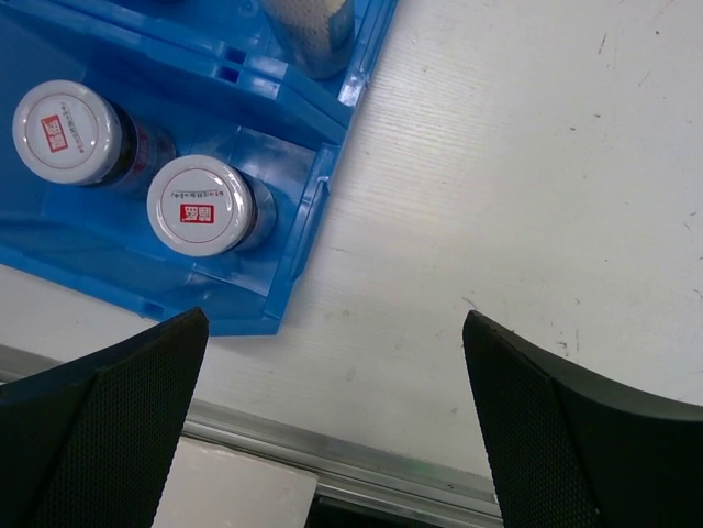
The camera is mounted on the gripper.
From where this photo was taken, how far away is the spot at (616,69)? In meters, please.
Looks like 0.337 meters.

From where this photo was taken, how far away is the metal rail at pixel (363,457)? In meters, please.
Looks like 0.370 meters.

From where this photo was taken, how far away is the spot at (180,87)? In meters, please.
Looks like 0.285 meters.

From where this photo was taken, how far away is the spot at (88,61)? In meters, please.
Looks like 0.310 meters.

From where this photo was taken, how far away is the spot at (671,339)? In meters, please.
Looks like 0.352 meters.

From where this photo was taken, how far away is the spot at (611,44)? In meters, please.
Looks like 0.336 meters.

